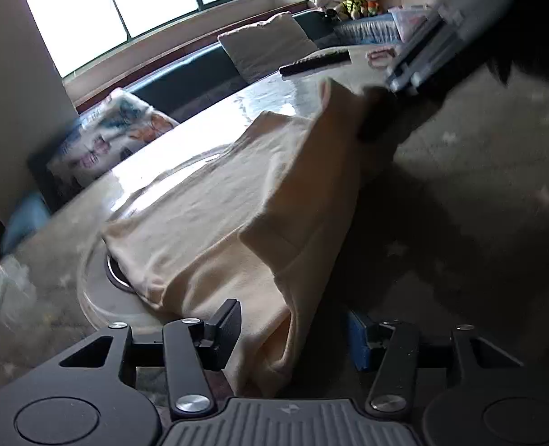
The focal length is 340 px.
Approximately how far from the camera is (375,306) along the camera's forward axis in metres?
0.182

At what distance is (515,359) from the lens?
0.064 meters

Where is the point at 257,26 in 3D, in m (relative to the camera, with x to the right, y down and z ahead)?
(-0.120, -1.248, 1.874)

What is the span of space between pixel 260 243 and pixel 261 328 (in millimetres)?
44

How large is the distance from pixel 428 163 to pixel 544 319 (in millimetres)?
174

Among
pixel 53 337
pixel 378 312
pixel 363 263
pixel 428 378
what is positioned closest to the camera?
pixel 428 378

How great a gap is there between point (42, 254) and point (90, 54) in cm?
240.5

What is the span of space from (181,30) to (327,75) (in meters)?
2.313

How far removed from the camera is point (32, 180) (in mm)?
1545

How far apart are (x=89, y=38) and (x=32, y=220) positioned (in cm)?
177.7

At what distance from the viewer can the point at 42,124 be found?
4.967 ft

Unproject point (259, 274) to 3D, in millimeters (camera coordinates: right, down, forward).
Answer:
(-10, 32, 208)

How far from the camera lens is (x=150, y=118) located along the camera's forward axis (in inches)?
61.10

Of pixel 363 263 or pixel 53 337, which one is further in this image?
pixel 53 337

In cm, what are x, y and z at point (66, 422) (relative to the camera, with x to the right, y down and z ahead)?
(-4.1, 3.8, 4.7)

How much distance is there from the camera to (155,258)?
0.979 feet

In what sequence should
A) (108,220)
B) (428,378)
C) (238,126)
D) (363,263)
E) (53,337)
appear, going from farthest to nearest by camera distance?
(238,126) → (108,220) → (53,337) → (363,263) → (428,378)

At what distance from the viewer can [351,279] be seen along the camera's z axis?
205 mm

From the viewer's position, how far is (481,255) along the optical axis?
0.586 ft

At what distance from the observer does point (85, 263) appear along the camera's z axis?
0.348 m

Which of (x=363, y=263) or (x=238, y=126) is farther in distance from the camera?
(x=238, y=126)

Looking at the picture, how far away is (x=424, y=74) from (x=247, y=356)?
0.177 metres

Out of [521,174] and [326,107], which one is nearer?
[326,107]
